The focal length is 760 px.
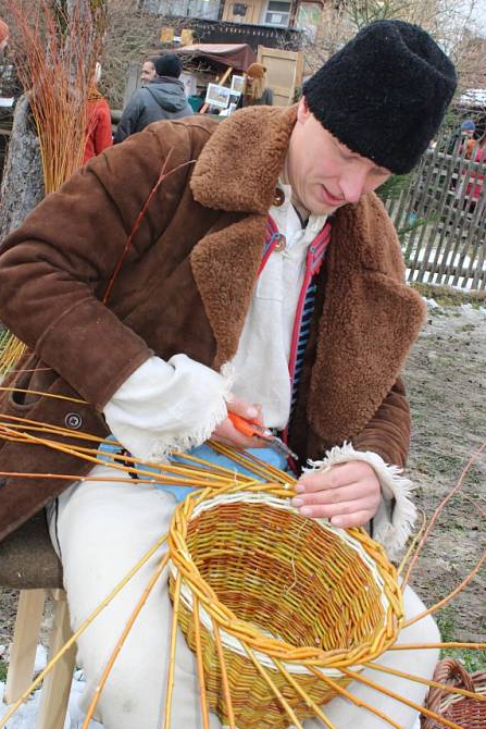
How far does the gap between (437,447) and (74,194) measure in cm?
318

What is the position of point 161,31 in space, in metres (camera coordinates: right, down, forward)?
(-1.32, -5.41, 12.31)

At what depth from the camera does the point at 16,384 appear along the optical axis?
1.54 m

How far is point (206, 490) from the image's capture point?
1.21 m

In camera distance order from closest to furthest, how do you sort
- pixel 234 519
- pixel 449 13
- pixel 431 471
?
pixel 234 519 < pixel 431 471 < pixel 449 13

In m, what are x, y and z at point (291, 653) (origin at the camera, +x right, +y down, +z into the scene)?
(0.06, 0.36, 0.93)

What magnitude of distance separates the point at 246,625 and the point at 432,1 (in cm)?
1052

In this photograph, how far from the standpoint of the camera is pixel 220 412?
1351mm

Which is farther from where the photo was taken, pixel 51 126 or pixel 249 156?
pixel 51 126

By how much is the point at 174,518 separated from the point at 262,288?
2.02ft

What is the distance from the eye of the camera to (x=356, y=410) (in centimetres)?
163

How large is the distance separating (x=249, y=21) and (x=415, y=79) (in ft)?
80.0

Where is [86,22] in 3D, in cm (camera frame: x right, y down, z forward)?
(-68, -148, 328)

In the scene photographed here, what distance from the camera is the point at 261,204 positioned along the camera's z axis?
1.47 meters

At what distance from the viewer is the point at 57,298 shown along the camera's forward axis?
1357mm

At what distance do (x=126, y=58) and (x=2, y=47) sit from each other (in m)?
5.95

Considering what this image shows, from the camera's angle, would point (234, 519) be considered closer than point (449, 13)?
Yes

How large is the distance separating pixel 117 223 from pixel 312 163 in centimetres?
39

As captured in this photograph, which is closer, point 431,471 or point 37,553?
point 37,553

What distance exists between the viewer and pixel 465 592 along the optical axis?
2945mm

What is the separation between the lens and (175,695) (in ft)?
3.72

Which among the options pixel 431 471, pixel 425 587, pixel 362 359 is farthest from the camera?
pixel 431 471

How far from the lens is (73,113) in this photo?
289 cm
